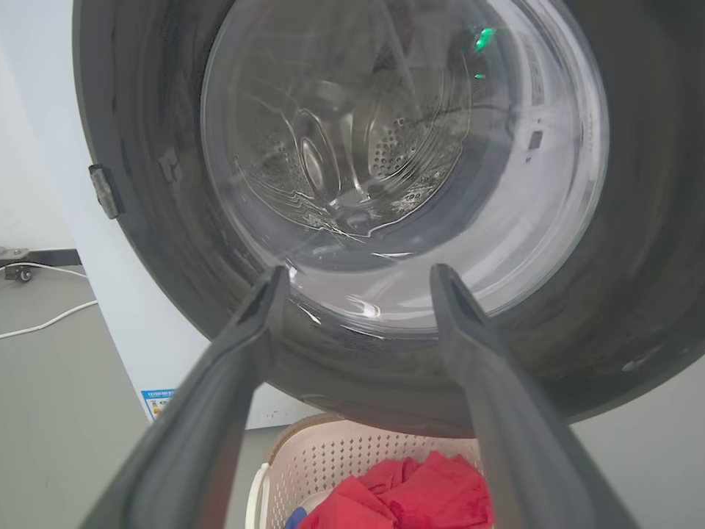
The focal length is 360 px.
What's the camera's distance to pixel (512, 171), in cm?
Roughly 41.1cm.
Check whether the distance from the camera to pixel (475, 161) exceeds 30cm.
Yes.
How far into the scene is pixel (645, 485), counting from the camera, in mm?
Roughly 537mm.
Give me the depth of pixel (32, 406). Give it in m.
Roughly 0.641m.
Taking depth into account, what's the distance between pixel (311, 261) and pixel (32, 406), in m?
Roughly 0.613m.
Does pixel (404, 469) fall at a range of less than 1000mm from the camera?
Yes.
